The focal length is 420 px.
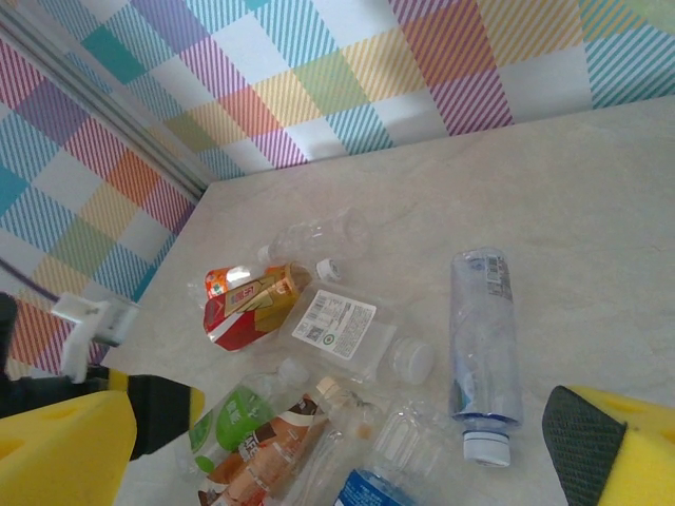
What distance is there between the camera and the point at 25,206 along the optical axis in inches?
27.59

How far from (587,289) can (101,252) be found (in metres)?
0.802

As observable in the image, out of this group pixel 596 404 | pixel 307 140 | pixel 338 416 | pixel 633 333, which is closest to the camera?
pixel 596 404

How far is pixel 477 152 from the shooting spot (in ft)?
1.729

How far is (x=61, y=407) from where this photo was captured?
0.267ft

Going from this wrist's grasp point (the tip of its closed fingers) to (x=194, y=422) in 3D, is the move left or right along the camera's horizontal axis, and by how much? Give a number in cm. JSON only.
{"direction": "left", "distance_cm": 12.0}

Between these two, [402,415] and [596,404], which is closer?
[596,404]

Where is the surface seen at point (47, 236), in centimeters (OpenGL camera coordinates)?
(-50.4, 3.2, -72.7)

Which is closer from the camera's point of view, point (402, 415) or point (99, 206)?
point (402, 415)

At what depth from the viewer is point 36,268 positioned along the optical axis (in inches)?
28.03

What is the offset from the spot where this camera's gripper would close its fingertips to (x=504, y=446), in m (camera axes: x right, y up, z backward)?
(0.123, -0.104, -0.205)

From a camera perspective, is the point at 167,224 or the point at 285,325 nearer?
the point at 285,325

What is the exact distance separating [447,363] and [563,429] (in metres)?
0.316

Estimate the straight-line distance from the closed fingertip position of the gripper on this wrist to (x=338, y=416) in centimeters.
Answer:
34.2

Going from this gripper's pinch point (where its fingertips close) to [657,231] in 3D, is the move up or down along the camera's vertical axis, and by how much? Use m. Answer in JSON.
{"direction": "up", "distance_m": 0.055}

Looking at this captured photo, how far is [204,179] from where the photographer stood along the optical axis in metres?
0.930

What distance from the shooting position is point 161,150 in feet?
2.837

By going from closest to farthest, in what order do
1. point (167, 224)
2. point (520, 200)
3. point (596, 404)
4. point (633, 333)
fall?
point (596, 404), point (633, 333), point (520, 200), point (167, 224)

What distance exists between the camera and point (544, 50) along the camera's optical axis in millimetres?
441

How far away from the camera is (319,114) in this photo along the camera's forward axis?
0.639m

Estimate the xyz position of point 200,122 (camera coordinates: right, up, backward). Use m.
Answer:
(-0.242, 0.242, -0.759)

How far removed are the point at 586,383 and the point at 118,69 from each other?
2.654 feet

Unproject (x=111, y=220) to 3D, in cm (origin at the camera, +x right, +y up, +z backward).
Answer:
(-43.7, 6.7, -81.3)

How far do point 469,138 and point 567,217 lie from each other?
19.1cm

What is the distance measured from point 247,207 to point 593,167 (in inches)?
21.56

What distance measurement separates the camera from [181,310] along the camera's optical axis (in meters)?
0.687

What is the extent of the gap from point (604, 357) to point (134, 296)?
81.4 cm
